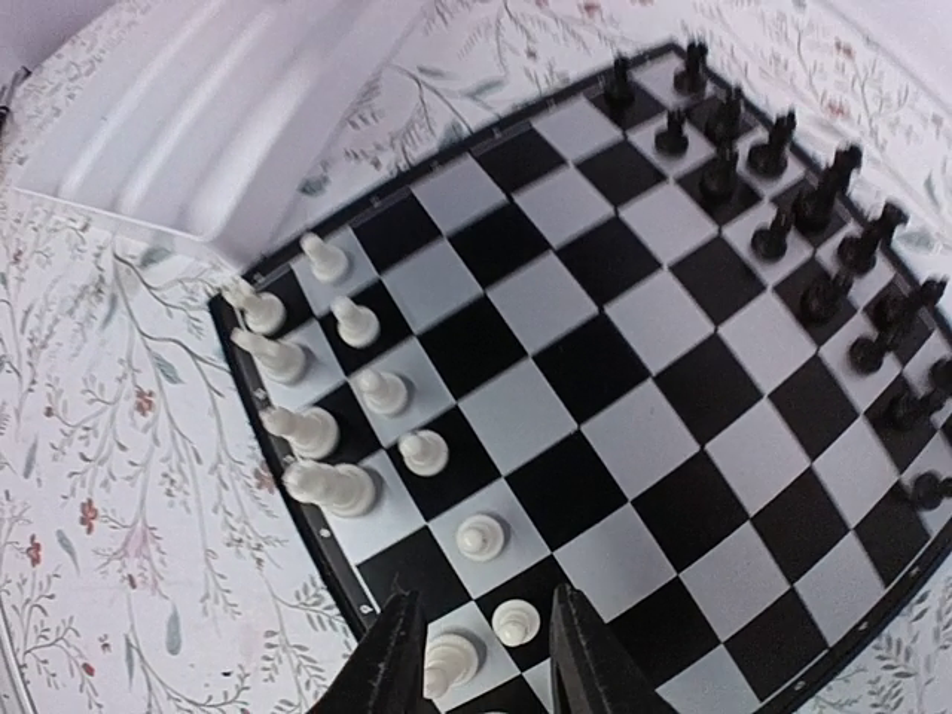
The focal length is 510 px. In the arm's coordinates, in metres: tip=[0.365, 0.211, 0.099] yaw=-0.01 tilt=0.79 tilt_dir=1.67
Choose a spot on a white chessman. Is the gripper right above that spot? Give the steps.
White chessman: at (313, 432)
Where the gripper would land: (509, 578)
Error right in the picture ≈ -0.068 m
Error up in the picture ≈ 0.051 m
Picture right, in the arm's axes = (cos(yaw), sin(yaw)) = (cos(-0.01), sin(-0.01)) = (1.000, -0.010)
Picture up, in the arm's axes = (-sin(yaw), cos(yaw)) = (0.010, 1.000)
Move = error right * picture right + error up * picture up = -0.068 * (1.000, -0.010) + 0.051 * (0.010, 1.000) = (-0.067, 0.052) m
Target = tip + move = (0.365, 0.211) + (-0.067, 0.052) = (0.298, 0.263) m
Length of the move = sqrt((-0.067)^2 + 0.052^2) = 0.085 m
Lined up (within 0.02 m)? 0.085 >= 0.02, so no
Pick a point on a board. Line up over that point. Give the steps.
Board: at (679, 446)
Where the gripper would land: (509, 578)
Error right in the picture ≈ 0.062 m
Error up in the picture ≈ 0.041 m
Picture right, in the arm's axes = (cos(yaw), sin(yaw)) = (cos(-0.01), sin(-0.01)) = (1.000, -0.010)
Picture up, in the arm's axes = (-sin(yaw), cos(yaw)) = (0.010, 1.000)
Move = error right * picture right + error up * picture up = 0.062 * (1.000, -0.010) + 0.041 * (0.010, 1.000) = (0.062, 0.040) m
Target = tip + move = (0.365, 0.211) + (0.062, 0.040) = (0.427, 0.251) m
Length of the move = sqrt(0.062^2 + 0.040^2) = 0.074 m
Lined up before moving (within 0.02 m)? 0.074 >= 0.02, so no
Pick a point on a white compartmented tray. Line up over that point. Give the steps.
White compartmented tray: at (189, 140)
Where the gripper would land: (509, 578)
Error right in the picture ≈ -0.197 m
Error up in the picture ≈ 0.248 m
Picture right, in the arm's axes = (cos(yaw), sin(yaw)) = (cos(-0.01), sin(-0.01)) = (1.000, -0.010)
Picture up, in the arm's axes = (-sin(yaw), cos(yaw)) = (0.010, 1.000)
Move = error right * picture right + error up * picture up = -0.197 * (1.000, -0.010) + 0.248 * (0.010, 1.000) = (-0.195, 0.250) m
Target = tip + move = (0.365, 0.211) + (-0.195, 0.250) = (0.170, 0.461) m
Length of the move = sqrt((-0.195)^2 + 0.250^2) = 0.317 m
Lined up before moving (within 0.02 m)? 0.317 >= 0.02, so no
